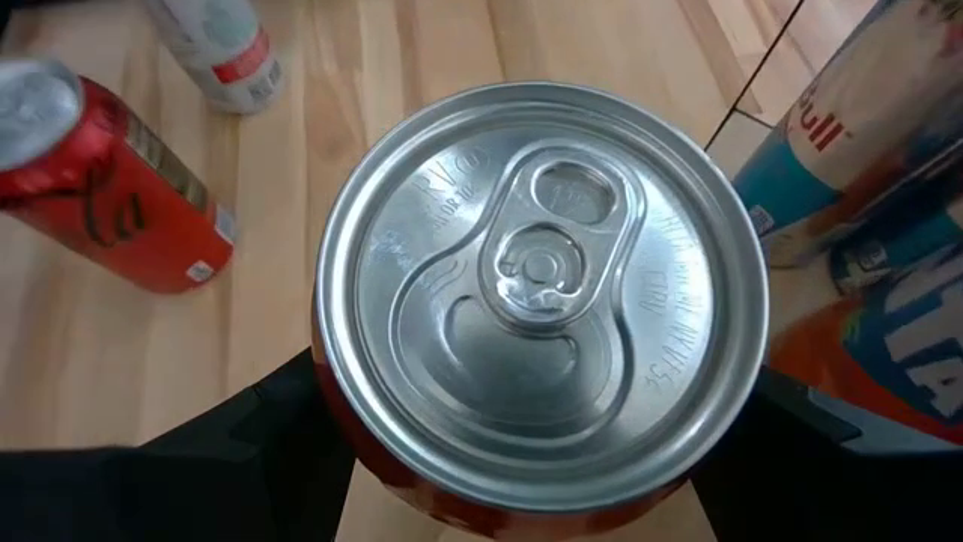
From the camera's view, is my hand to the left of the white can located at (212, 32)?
No
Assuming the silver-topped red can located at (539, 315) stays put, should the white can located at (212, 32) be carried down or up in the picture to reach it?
Down
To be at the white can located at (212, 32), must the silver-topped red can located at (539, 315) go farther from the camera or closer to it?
Farther
